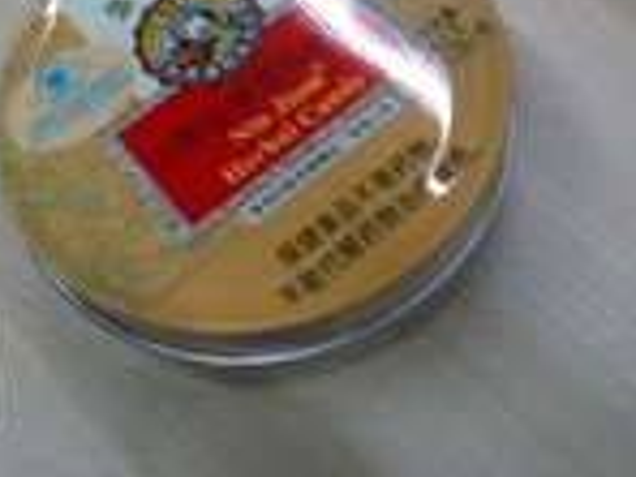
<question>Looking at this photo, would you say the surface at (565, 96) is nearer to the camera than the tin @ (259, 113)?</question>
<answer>No</answer>
